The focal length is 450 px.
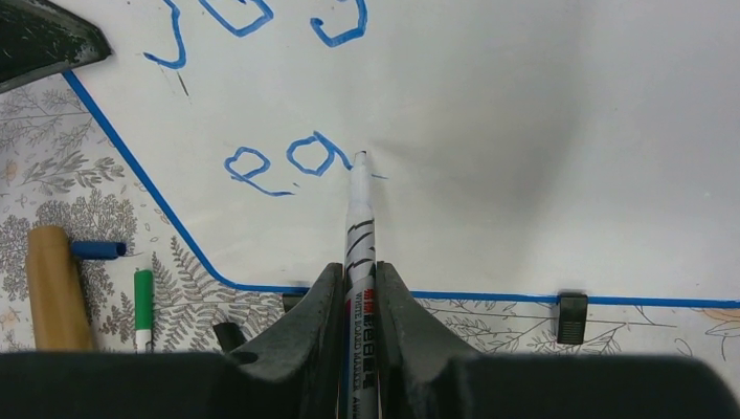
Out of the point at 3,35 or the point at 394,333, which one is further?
the point at 3,35

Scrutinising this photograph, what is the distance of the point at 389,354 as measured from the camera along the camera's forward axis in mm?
81

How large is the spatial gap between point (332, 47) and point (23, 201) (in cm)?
36.1

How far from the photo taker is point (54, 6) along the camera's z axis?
163mm

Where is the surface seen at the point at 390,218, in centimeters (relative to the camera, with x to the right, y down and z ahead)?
(1.0, 0.4, 21.8)

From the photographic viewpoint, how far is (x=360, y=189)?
0.530 feet

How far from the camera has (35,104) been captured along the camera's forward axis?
15.79 inches

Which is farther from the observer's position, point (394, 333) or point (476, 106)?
point (476, 106)

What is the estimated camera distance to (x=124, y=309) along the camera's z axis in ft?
1.075

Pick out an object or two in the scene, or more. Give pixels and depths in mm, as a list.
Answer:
- marker [359,214]: 154 mm

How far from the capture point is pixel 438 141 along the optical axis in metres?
0.181

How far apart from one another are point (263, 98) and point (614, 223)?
6.19 inches

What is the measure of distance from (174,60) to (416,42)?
0.306ft

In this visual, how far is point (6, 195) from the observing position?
0.384 metres

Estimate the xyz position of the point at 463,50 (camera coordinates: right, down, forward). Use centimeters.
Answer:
(3.1, -5.3, 15.2)

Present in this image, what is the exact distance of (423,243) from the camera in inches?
8.98

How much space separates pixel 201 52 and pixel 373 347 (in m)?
0.126

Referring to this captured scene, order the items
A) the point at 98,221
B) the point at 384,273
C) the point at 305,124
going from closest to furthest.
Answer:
the point at 384,273 → the point at 305,124 → the point at 98,221
